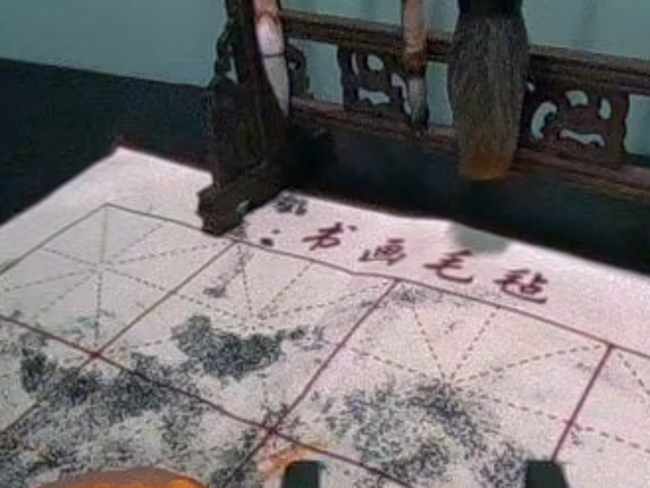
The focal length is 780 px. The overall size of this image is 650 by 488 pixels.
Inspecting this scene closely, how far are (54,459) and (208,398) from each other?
61 millimetres

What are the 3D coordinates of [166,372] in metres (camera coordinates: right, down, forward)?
(-0.066, 0.055, 0.336)

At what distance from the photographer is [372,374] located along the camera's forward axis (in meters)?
0.314

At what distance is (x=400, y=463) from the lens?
0.903ft

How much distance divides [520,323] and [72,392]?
191 millimetres

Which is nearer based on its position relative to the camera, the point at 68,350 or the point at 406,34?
the point at 406,34

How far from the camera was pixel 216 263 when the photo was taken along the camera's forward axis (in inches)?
15.71

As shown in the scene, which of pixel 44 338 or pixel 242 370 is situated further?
pixel 44 338

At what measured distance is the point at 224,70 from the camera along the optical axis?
0.395m

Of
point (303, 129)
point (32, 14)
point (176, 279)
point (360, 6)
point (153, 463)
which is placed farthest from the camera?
point (32, 14)

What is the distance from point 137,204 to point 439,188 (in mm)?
174

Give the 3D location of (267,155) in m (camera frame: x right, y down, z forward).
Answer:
(-0.031, -0.049, 0.430)

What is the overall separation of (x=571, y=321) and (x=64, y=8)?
50.4 centimetres

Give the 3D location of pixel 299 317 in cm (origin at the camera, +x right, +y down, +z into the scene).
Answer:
(-1.1, 3.3, 35.3)

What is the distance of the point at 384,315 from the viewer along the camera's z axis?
34.1cm

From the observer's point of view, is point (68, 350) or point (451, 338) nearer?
point (451, 338)

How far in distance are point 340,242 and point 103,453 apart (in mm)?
155

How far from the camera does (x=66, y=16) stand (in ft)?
2.126

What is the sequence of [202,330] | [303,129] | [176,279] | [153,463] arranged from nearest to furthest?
[153,463] < [202,330] < [176,279] < [303,129]

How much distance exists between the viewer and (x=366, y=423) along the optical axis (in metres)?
0.294

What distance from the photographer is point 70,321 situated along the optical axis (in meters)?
0.376

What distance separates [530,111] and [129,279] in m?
0.212

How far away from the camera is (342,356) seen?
32.5 cm
